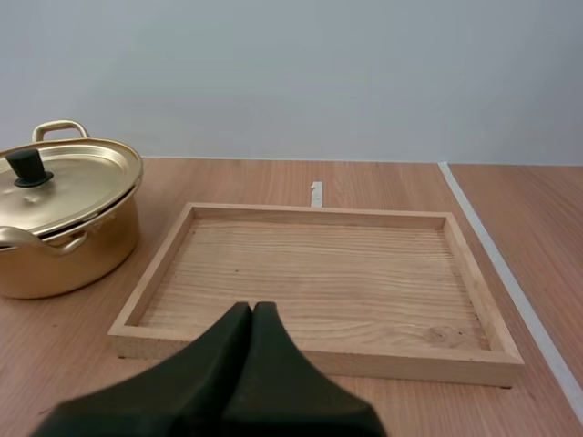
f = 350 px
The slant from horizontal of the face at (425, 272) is 0 degrees.
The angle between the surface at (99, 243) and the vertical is 13 degrees.
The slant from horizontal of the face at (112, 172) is 9 degrees.
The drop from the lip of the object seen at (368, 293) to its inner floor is 1.5 cm.
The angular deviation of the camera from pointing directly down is 54 degrees.
